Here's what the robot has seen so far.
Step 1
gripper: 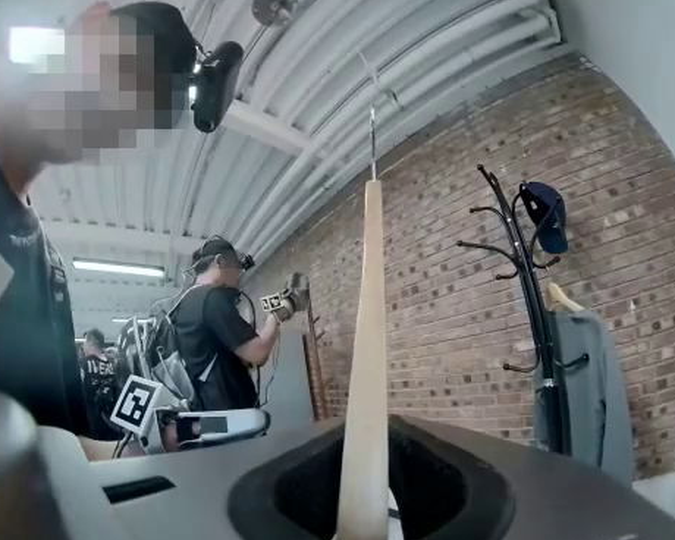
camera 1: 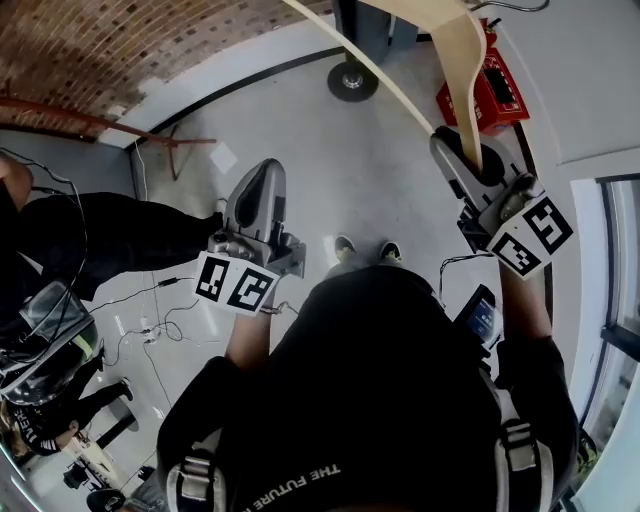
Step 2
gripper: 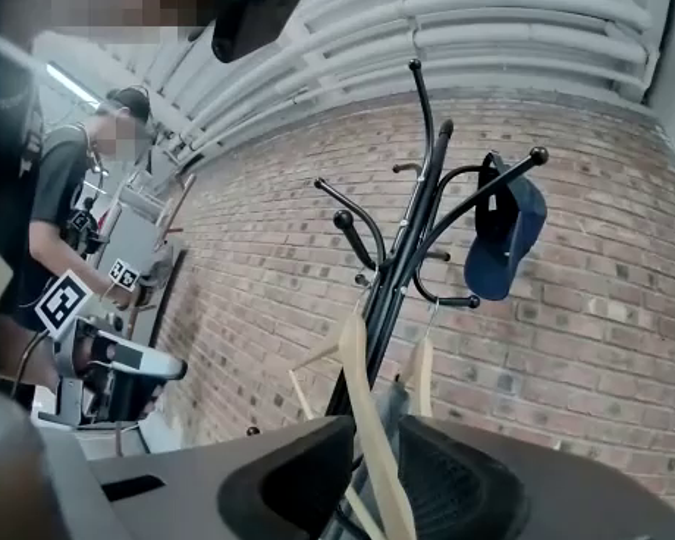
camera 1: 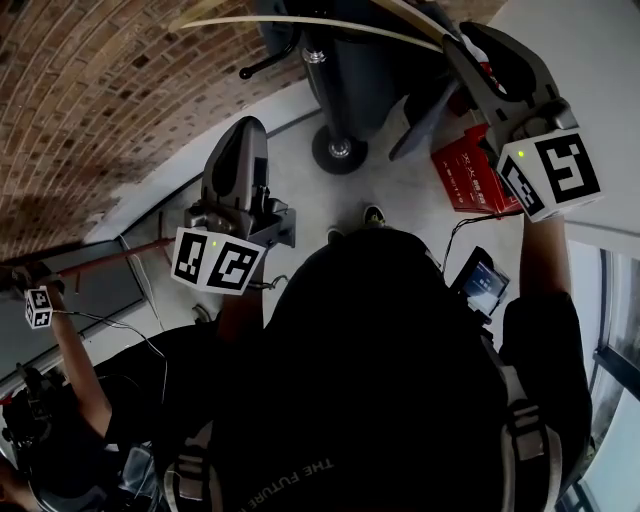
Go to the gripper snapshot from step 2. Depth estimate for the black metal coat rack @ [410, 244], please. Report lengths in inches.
12.5in
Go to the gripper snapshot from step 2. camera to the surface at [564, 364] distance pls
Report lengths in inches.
12.2in
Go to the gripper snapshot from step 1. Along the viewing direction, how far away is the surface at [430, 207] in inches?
47.5in
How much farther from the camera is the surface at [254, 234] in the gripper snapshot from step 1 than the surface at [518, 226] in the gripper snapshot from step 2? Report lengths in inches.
81.9in
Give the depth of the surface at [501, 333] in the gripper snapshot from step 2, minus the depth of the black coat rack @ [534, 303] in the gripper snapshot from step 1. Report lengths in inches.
-4.0in
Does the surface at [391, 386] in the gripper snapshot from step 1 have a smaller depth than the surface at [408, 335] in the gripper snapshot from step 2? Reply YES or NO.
NO
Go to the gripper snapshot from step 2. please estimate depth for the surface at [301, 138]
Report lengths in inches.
52.9in
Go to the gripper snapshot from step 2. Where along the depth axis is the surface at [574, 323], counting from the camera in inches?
12.9in
